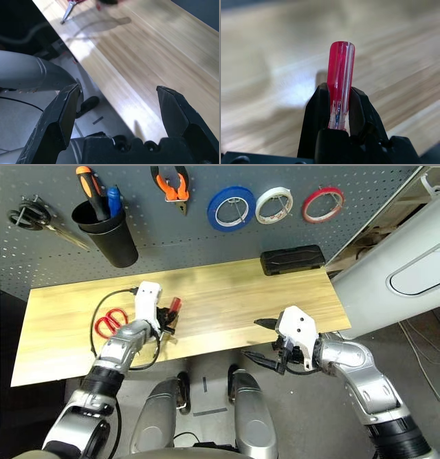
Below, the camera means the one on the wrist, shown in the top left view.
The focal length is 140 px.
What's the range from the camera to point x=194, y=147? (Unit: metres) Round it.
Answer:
The camera sees point x=194, y=147 at a depth of 0.08 m.
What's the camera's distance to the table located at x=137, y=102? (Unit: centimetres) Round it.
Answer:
The distance from the camera to the table located at x=137, y=102 is 27 cm.
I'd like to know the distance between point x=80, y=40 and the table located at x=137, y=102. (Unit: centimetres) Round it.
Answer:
Measured point to point, point x=80, y=40 and the table located at x=137, y=102 are 20 cm apart.
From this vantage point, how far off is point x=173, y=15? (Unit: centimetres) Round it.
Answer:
Relative to the camera, point x=173, y=15 sits at a depth of 34 cm.
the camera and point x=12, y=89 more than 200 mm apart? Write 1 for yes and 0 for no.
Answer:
1
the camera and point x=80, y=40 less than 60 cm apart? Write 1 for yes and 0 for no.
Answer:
1
